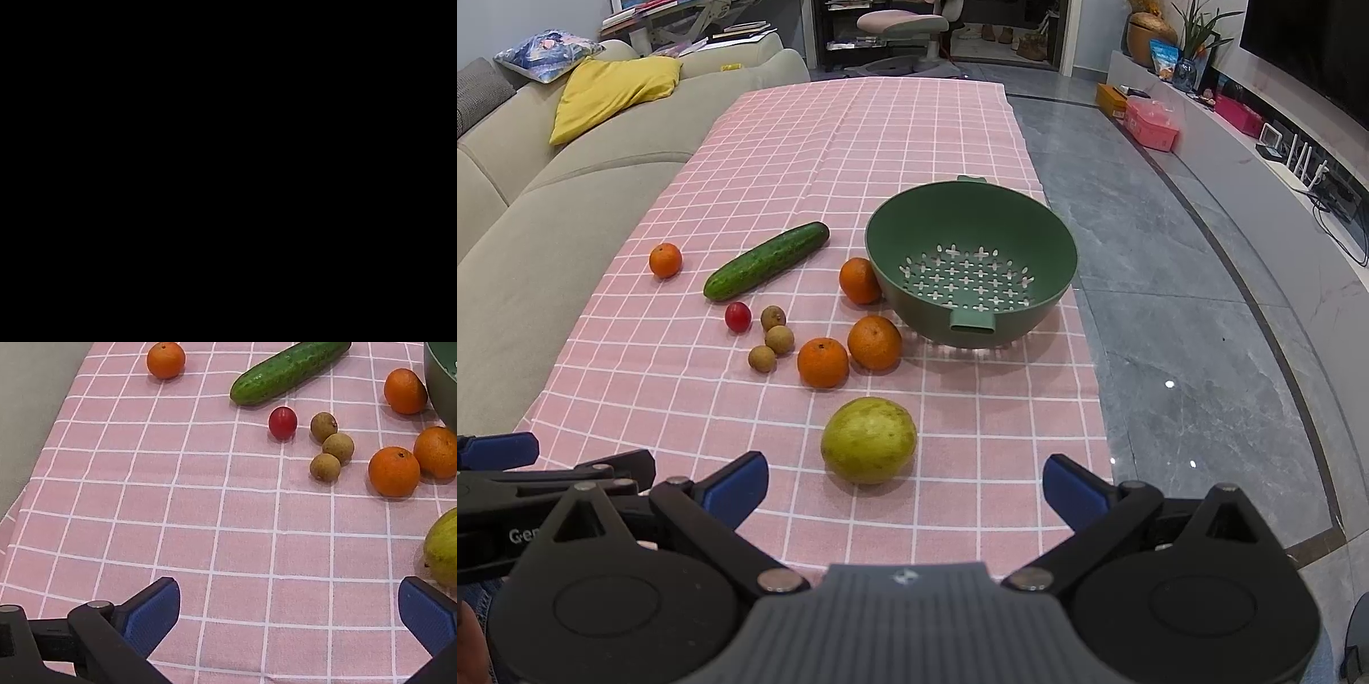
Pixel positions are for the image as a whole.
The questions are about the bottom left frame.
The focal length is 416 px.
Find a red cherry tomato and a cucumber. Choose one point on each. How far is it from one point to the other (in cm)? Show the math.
Red cherry tomato: at (283, 423), depth ≈ 38.4 cm
Cucumber: at (290, 367), depth ≈ 41.7 cm
Offset in the image plane ≈ 6.4 cm
Depth offset = 41.7 − 38.4 = 3.3 cm
Total distance = √(offset in the image plane² + depth offset²) = √(6.4² + 3.3²) = 7.2 cm
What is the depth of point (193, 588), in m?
0.315
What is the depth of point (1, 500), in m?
0.374
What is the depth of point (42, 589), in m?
0.308
